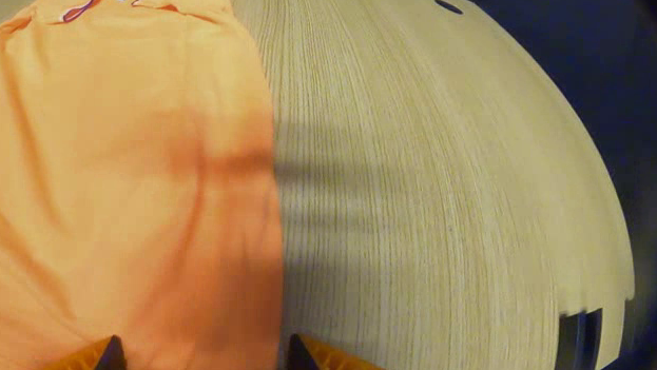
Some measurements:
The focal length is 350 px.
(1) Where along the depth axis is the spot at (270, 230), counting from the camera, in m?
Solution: about 0.160 metres
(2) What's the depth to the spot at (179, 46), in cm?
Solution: about 22.6 centimetres
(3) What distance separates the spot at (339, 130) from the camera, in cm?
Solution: about 21.4 centimetres
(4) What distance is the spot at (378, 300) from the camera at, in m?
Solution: about 0.154 metres
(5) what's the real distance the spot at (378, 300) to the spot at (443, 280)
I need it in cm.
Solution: about 4.2 centimetres
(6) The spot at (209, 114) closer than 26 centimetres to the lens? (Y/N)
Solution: Y
